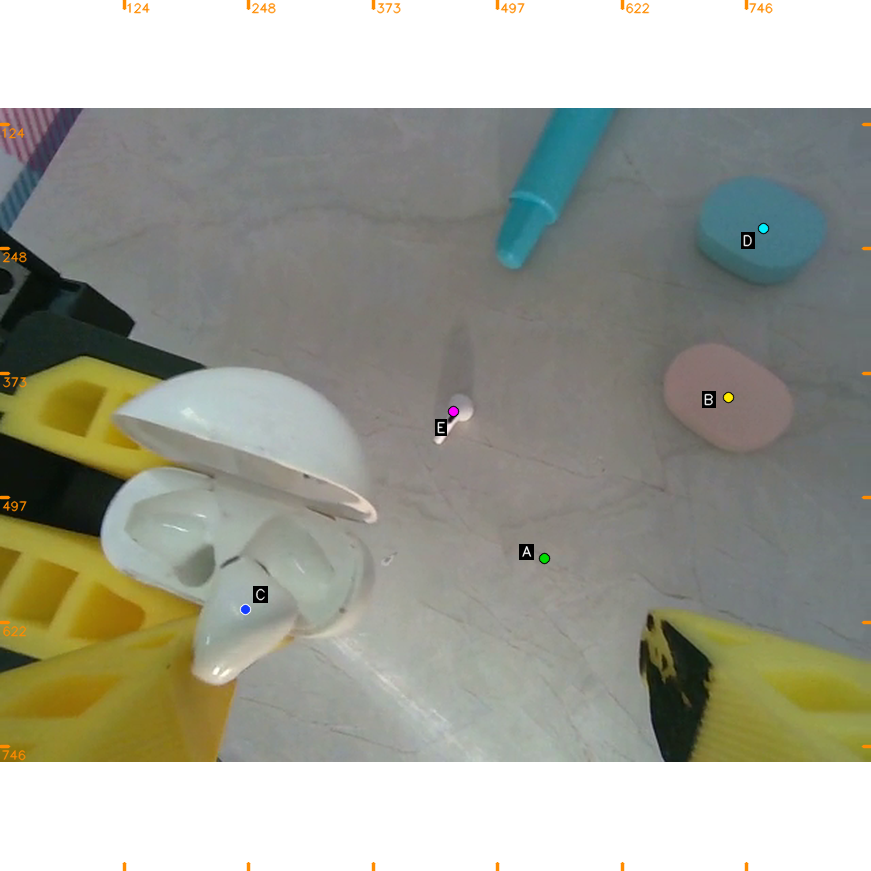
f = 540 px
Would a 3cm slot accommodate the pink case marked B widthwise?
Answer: No
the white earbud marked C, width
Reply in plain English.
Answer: Close to 1cm.
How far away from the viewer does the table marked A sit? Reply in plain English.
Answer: 29cm.
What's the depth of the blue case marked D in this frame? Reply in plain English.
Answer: It's roughly 27cm from the lens.
